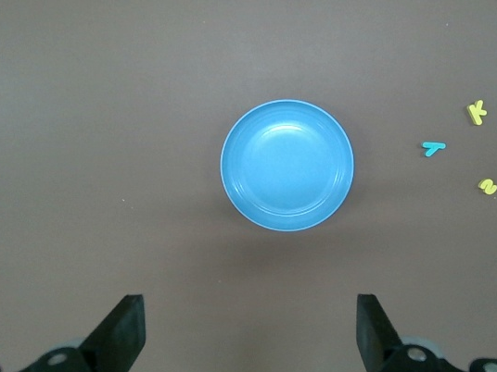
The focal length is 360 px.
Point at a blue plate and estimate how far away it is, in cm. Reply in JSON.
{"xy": [286, 166], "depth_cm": 55.1}
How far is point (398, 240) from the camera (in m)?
0.570
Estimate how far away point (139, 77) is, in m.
0.546
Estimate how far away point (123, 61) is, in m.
0.543
